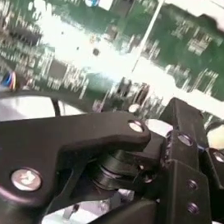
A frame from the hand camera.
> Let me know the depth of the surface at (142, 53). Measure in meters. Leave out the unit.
0.216
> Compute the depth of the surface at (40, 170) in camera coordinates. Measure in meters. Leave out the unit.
0.079
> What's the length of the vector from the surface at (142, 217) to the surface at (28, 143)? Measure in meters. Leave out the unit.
0.035
